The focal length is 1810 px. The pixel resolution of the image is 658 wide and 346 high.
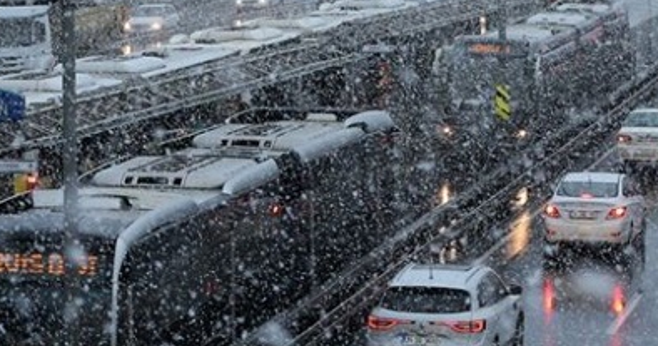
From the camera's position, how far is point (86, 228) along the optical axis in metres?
20.1

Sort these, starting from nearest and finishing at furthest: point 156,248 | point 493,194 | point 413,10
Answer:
point 156,248
point 493,194
point 413,10

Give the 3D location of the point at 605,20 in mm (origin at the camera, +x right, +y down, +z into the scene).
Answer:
(8829, -4859, 58272)

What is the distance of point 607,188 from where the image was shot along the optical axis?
3332 cm

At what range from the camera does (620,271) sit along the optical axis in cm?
3197

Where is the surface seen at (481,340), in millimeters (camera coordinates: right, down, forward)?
(1925, 2106, 22900)

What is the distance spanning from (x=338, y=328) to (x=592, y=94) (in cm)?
3059

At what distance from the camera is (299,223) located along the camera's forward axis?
26834mm

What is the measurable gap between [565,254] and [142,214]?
1424cm

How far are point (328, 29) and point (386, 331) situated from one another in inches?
1110

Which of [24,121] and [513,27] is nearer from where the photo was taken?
[24,121]

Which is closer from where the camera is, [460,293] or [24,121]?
[460,293]

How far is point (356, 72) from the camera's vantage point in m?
44.7

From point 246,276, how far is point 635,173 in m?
20.0

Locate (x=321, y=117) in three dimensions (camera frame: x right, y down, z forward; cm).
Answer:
(-13, -96, 3162)

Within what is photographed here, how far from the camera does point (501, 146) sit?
4624 cm

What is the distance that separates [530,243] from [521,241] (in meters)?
0.21

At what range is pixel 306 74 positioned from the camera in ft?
133

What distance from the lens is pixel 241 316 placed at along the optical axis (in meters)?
23.9

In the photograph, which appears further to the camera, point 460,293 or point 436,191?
point 436,191

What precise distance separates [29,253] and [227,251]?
3704mm

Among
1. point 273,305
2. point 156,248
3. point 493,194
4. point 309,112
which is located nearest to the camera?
point 156,248

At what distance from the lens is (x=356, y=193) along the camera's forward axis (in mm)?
30253
